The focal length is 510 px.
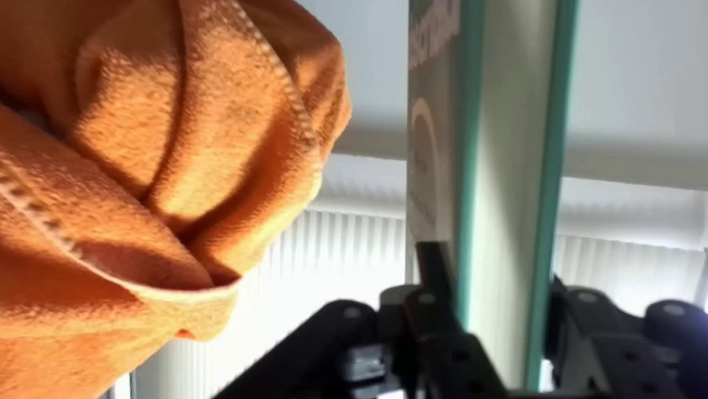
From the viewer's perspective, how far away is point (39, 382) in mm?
262

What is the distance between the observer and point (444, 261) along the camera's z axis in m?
0.14

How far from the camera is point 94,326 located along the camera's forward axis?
0.23 metres

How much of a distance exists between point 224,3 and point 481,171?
18.2cm

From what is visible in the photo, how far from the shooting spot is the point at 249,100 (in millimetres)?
265

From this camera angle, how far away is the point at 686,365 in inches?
4.36

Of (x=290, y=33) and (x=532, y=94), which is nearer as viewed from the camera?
(x=532, y=94)

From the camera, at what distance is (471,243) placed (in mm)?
125

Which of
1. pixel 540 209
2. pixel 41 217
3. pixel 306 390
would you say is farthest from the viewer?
pixel 41 217

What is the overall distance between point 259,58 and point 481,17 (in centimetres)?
17.4

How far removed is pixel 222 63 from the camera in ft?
0.81

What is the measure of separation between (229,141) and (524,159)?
6.93 inches

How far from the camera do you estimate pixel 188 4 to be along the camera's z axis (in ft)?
0.79

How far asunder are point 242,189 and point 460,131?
0.604 ft

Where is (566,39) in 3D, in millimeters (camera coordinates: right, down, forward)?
(47, -35, 111)

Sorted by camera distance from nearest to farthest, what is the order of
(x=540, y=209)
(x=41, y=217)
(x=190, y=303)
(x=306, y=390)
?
(x=306, y=390), (x=540, y=209), (x=41, y=217), (x=190, y=303)

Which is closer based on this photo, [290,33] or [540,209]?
[540,209]

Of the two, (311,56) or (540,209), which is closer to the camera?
(540,209)

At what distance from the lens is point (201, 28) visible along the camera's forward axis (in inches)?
9.52

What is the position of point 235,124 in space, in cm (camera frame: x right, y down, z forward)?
(-5.9, -3.7, 26.1)

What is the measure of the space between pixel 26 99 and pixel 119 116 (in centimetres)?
4.6

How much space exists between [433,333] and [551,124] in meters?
0.05

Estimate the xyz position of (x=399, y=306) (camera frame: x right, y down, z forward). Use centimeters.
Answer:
(1.2, 2.8, 13.0)
